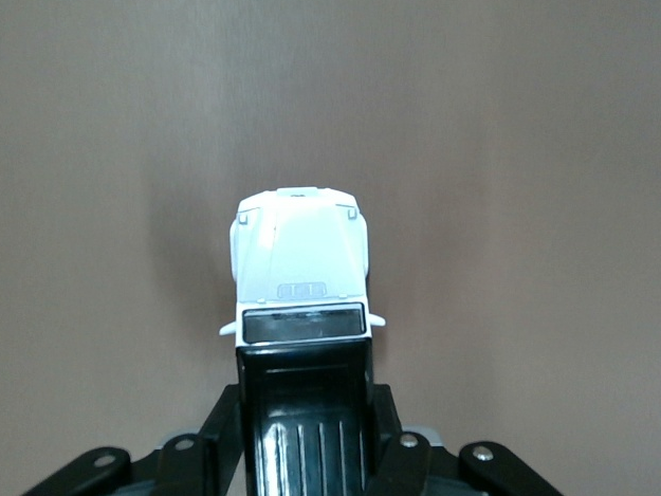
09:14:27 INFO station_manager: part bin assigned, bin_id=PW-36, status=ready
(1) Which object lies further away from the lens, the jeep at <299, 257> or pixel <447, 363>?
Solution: pixel <447, 363>
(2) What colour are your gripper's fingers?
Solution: Black
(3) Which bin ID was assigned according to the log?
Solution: PW-36
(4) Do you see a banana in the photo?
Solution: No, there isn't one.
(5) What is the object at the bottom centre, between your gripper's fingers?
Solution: It is a toy vehicle.
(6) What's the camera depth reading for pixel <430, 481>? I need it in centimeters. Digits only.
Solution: 10.3
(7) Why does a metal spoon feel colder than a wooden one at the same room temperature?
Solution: Metal conducts heat away from your hand faster than wood does.
